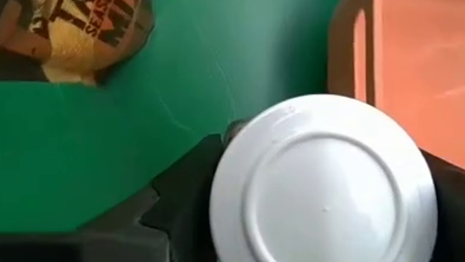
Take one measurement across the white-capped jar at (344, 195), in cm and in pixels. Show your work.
True size ~ 4.5 cm
Endpoints: (211, 195), (436, 195)
Size in the image = 436 - 211 = 225 px
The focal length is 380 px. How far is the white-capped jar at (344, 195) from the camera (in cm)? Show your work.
Depth = focal length * true size / size in the image = 380 * 4.5 / 225 = 7.6 cm
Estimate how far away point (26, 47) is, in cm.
11.7
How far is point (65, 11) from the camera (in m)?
0.131
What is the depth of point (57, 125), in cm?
20.2
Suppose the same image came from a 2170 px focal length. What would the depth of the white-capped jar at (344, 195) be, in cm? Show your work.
Depth = focal length * true size / size in the image = 2170 * 4.5 / 225 = 43.4 cm
